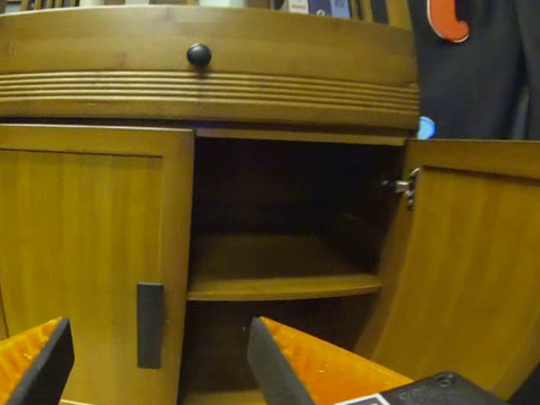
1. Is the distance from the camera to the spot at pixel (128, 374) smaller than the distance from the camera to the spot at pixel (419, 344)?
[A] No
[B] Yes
[A]
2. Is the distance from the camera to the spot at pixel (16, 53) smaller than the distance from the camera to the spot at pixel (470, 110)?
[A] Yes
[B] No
[A]
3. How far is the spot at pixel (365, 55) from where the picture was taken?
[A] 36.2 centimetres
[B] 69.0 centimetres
[A]
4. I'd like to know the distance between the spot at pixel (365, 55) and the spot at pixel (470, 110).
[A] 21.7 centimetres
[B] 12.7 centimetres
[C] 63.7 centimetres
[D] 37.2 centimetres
[C]
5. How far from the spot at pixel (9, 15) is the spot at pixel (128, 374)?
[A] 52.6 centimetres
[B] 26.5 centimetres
[A]
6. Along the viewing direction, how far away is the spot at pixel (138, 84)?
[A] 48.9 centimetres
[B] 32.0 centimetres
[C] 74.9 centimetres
[B]
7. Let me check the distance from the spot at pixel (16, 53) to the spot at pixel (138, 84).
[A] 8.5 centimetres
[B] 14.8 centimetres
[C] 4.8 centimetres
[B]
